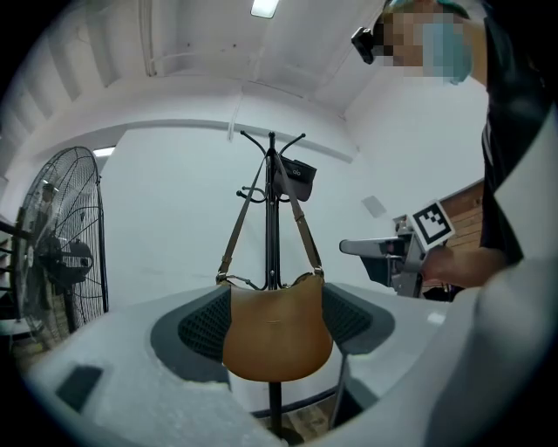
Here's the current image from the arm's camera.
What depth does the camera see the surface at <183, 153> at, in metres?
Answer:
The z-distance from the camera to the surface at <183, 153> is 0.741 meters.
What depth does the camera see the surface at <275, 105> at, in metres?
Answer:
The z-distance from the camera to the surface at <275, 105> is 1.145 meters.
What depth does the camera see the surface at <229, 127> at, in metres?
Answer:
The z-distance from the camera to the surface at <229, 127> is 0.869 meters.
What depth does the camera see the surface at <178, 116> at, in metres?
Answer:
The z-distance from the camera to the surface at <178, 116> is 0.747 meters.
